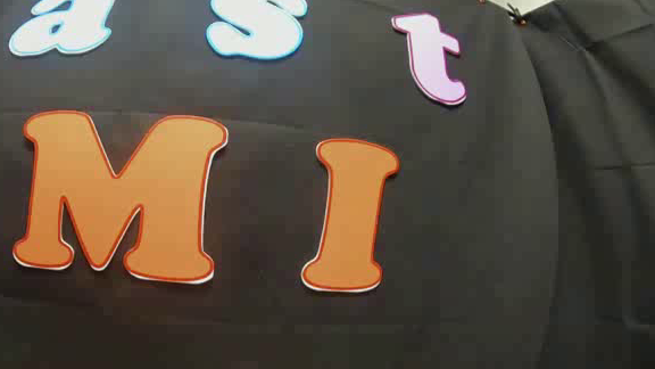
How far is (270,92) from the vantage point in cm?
64.7

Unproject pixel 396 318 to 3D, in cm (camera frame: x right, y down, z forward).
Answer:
(14.3, 27.7, 64.7)

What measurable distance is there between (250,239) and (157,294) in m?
0.188

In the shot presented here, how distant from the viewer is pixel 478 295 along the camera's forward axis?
0.721 m

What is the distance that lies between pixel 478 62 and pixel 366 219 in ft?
1.933

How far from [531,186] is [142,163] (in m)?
0.866

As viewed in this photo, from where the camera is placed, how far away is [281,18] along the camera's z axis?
0.699 m

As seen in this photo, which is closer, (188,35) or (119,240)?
(119,240)

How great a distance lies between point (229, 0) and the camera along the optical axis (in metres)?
0.675

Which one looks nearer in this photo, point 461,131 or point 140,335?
point 140,335

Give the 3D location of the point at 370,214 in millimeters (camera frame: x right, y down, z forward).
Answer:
(77, 58, 649)

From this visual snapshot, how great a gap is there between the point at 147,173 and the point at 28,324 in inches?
15.26

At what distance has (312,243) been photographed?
2.017ft

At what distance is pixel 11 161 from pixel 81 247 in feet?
0.796

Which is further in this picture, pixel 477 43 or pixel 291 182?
pixel 477 43

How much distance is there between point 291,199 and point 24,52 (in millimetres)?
652

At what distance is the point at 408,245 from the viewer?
2.221 feet

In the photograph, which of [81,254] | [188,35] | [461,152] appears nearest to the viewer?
[81,254]

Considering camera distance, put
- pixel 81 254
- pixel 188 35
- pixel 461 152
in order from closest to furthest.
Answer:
1. pixel 81 254
2. pixel 188 35
3. pixel 461 152

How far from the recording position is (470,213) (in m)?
0.735

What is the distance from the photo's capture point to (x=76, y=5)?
22.58 inches

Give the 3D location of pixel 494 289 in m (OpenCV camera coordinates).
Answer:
(0.392, 0.239, 0.739)

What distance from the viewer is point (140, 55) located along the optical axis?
590 mm
